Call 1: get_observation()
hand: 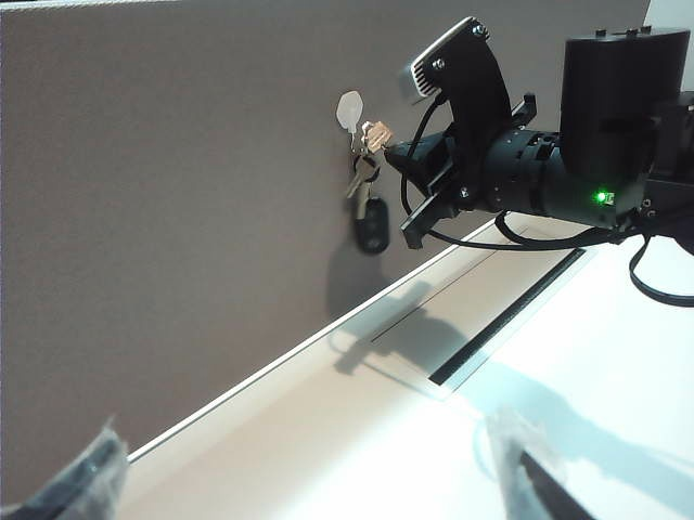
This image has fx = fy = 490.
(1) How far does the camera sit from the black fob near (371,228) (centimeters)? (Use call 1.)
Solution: ~50.5 centimetres
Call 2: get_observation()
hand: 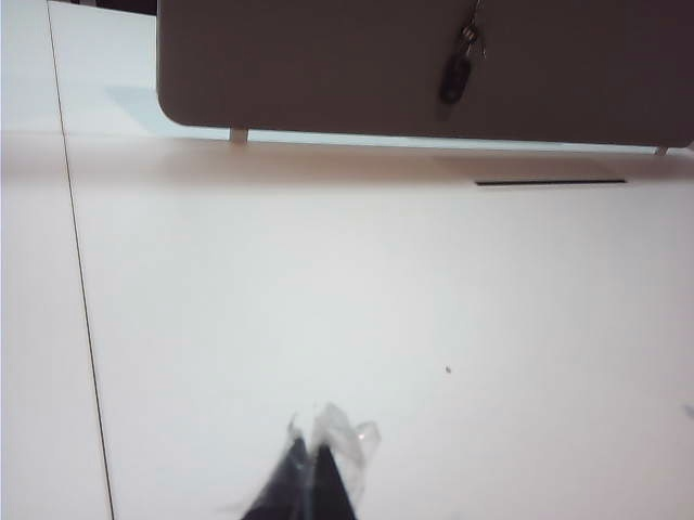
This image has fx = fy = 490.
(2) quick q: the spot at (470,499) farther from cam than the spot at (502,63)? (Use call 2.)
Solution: no
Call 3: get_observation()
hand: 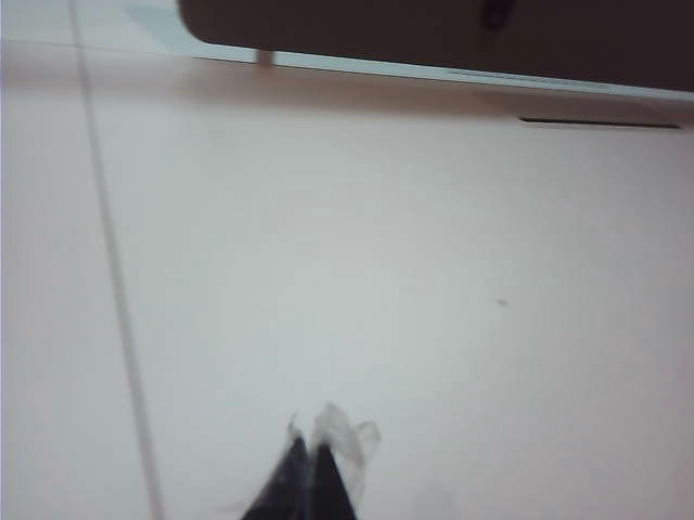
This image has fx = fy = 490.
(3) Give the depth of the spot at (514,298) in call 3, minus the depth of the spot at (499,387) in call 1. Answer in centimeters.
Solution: -14.4 centimetres
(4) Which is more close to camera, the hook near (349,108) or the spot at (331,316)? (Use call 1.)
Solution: the hook near (349,108)
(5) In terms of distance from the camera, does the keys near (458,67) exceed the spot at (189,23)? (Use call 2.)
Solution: yes
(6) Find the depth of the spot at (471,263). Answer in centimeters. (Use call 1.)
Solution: ~68.3 centimetres
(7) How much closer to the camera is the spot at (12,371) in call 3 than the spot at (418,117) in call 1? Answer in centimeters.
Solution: 27.9 centimetres
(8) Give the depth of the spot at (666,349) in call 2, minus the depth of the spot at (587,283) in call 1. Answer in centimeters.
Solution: -17.9 centimetres
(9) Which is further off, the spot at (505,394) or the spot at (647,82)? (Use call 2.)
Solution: the spot at (647,82)
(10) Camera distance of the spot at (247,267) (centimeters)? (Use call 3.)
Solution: ~31.1 centimetres
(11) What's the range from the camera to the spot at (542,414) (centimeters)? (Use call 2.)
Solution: ~36.1 centimetres
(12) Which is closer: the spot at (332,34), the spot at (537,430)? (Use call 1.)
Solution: the spot at (332,34)
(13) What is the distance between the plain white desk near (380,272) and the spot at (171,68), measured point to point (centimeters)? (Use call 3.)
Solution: ~36.0 centimetres
